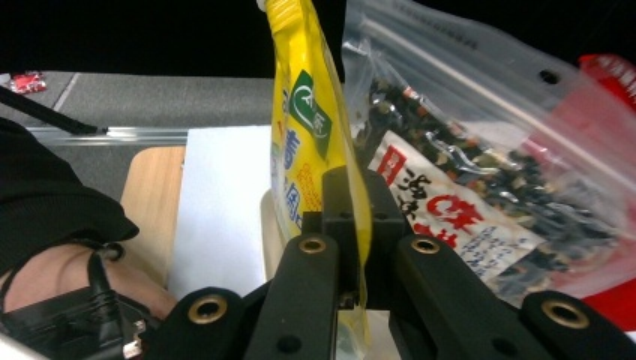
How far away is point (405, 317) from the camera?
7.1 cm

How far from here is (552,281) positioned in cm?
17.2

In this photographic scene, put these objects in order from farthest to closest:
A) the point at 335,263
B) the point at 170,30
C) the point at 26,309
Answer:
the point at 170,30
the point at 26,309
the point at 335,263

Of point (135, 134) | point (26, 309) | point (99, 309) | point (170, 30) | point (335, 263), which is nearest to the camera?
point (335, 263)

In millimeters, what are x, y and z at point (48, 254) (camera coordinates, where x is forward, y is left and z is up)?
(199, 166, -46)

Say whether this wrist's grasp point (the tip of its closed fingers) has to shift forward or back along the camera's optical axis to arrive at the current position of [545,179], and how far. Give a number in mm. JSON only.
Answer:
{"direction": "forward", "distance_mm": 37}

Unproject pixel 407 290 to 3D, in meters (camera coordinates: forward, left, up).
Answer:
(0.068, -0.019, -0.023)

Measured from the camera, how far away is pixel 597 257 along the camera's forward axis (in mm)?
152

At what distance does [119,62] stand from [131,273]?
1299mm

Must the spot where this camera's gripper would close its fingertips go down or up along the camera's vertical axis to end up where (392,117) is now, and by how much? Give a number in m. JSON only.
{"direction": "up", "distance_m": 0.041}

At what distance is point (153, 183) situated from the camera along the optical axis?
39.3 cm

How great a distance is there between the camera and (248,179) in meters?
0.386

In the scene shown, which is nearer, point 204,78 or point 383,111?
point 383,111

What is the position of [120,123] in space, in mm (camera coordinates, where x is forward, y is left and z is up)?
(1290, 782, 222)

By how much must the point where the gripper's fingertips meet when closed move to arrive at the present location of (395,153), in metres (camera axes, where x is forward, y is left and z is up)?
(0.073, -0.035, 0.021)

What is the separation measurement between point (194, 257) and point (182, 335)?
294 mm

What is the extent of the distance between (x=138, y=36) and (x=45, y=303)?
127.0 cm

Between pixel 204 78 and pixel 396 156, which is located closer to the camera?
pixel 396 156

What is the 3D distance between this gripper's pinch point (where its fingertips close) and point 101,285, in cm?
11.9

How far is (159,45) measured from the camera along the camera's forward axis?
1.186 m

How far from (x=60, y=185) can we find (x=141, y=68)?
1204mm

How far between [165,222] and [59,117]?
1170mm

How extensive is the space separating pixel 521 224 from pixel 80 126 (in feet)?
4.810

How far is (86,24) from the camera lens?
108.7 centimetres

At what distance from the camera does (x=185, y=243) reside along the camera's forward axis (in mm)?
331

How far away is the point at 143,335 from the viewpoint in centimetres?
15.7

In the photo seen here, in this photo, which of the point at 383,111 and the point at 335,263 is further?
the point at 383,111
